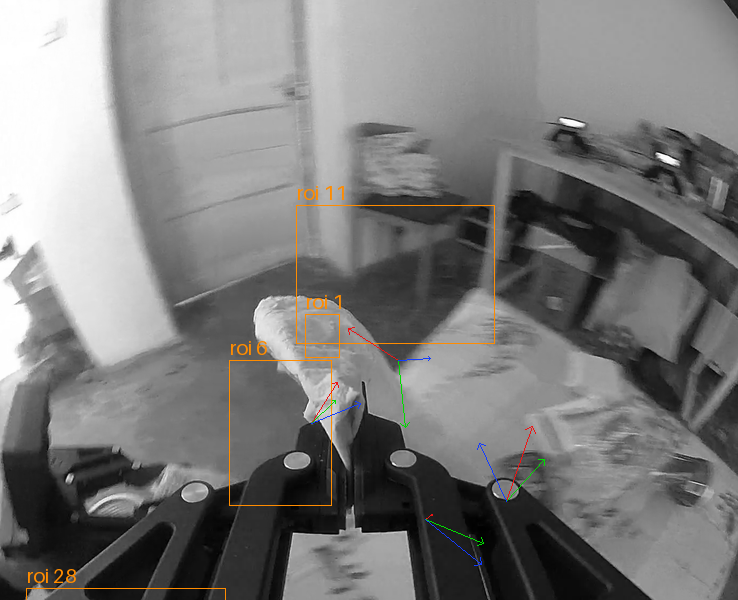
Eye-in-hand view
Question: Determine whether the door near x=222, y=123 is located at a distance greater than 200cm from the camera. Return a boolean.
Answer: false

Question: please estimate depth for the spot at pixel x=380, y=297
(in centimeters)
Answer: 145.6

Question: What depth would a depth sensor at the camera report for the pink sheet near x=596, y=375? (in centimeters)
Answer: 40.8

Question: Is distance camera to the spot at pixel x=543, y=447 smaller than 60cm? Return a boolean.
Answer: true

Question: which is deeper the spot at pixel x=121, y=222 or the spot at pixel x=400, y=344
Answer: spot at pixel x=400, y=344

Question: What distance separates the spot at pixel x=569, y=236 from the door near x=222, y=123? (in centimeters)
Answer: 144.3

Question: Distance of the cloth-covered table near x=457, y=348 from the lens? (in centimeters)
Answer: 51.6

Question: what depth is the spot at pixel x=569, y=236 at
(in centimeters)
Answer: 106.8

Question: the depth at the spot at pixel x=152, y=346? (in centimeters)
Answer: 113.6

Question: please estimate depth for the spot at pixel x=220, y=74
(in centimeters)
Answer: 99.1

